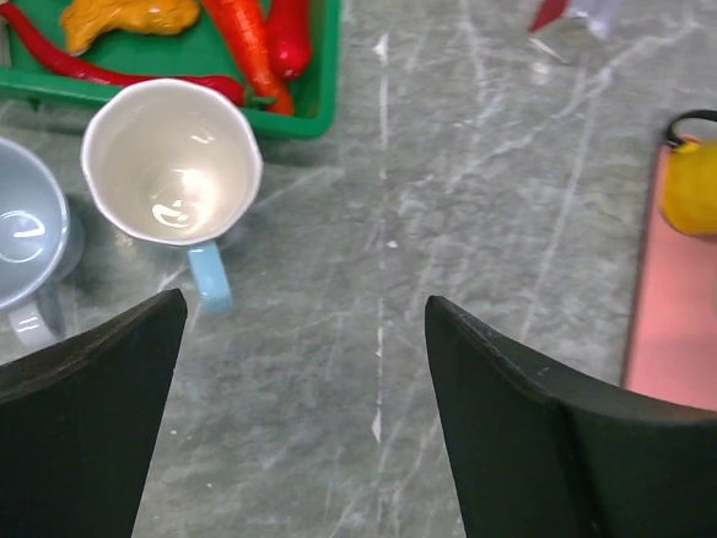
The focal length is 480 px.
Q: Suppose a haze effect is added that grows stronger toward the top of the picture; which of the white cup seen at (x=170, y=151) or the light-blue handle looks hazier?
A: The white cup.
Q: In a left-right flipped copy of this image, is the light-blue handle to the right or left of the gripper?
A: Right.
